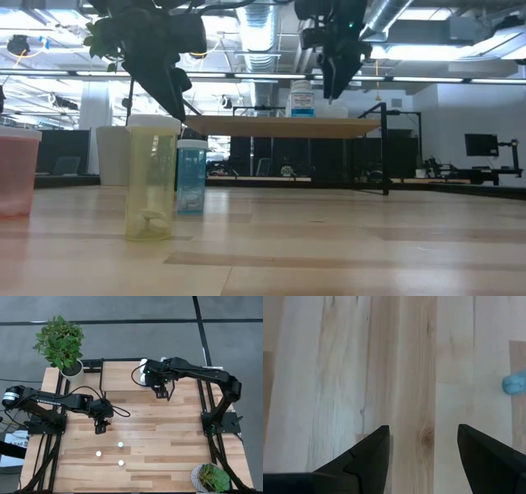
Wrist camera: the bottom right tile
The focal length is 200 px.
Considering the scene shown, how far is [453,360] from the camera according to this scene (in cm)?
22.7

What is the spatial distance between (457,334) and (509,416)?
111mm

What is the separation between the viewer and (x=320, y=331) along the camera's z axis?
0.230m

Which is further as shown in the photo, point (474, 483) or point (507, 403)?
point (507, 403)

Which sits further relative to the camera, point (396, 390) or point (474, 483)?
point (396, 390)

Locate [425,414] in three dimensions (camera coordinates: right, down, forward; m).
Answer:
(0.035, 0.021, 0.217)

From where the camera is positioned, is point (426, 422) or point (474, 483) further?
point (426, 422)

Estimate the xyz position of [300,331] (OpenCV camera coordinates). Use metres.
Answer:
(-0.105, -0.070, 0.230)

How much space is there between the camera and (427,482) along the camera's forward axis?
206 millimetres

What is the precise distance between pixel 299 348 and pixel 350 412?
91 mm

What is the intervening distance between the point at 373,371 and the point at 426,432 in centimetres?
8.9

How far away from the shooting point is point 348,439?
8.36 inches

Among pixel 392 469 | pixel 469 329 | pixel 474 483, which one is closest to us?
pixel 474 483

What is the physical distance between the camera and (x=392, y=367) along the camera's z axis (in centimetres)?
22.5

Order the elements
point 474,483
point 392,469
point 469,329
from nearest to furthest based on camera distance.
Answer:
point 474,483, point 392,469, point 469,329

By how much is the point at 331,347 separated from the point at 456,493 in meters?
0.208

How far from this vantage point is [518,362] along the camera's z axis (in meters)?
0.228

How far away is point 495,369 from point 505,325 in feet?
0.188

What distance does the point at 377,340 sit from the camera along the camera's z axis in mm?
229

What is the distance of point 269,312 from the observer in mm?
233

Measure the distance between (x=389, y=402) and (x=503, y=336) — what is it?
15.6 cm

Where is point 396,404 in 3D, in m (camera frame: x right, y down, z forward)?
(0.003, 0.010, 0.219)

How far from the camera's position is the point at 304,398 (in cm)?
21.8
